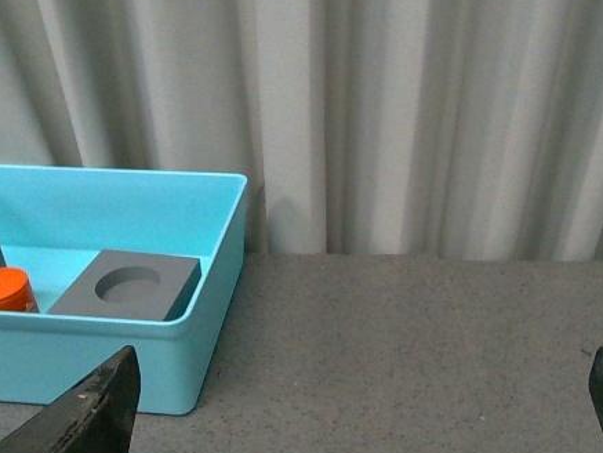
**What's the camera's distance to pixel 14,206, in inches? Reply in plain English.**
Along the camera's viewing axis, pixel 14,206 is 23.8 inches out.

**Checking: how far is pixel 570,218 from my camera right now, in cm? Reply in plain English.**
Pixel 570,218 appears at a camera distance of 60.4 centimeters.

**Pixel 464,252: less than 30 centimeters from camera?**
No

